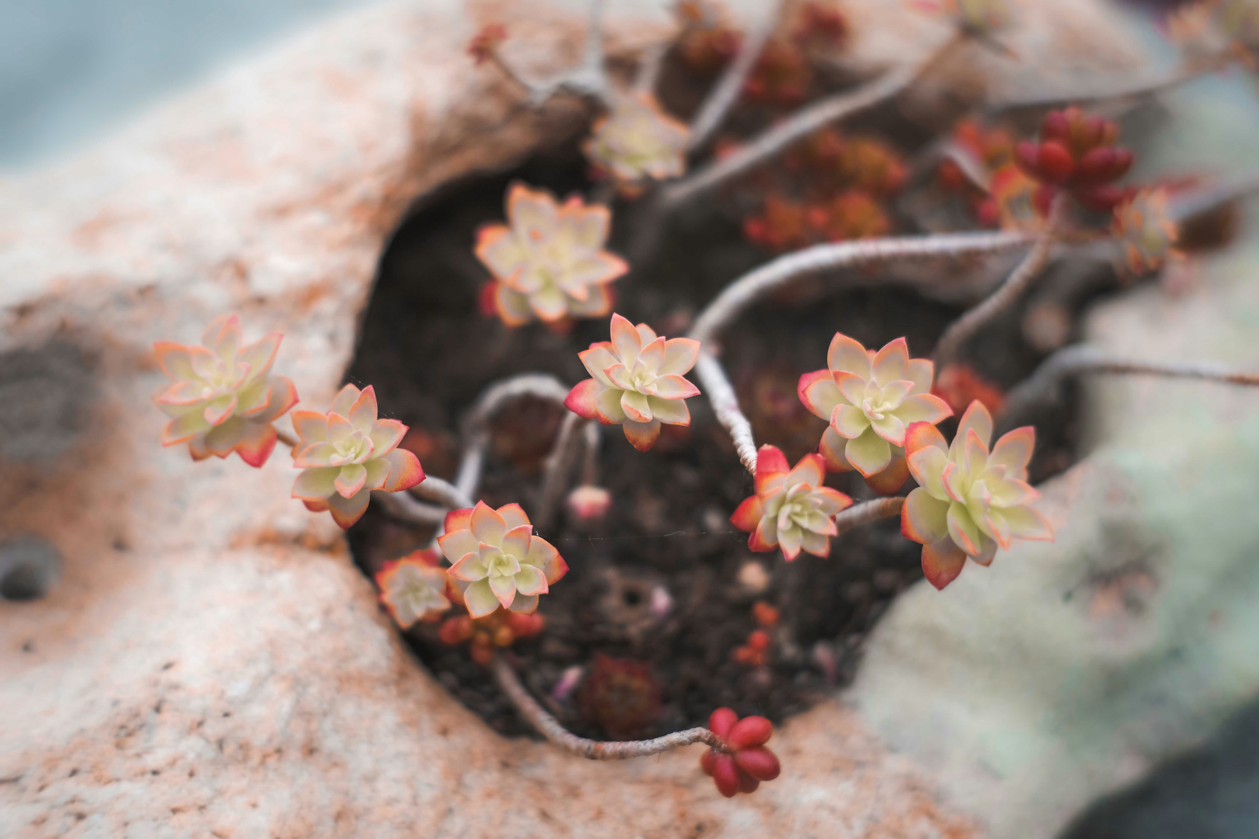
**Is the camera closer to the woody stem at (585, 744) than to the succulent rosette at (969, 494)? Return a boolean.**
false

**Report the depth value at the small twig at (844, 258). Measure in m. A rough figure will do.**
0.22

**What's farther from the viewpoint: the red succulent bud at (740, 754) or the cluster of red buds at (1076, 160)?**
cluster of red buds

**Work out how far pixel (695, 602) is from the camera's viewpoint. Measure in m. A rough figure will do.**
0.24

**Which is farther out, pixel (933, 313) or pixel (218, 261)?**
pixel (933, 313)

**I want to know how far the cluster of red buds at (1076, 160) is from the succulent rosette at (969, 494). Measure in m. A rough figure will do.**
0.10

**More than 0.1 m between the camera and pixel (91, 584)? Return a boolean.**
true

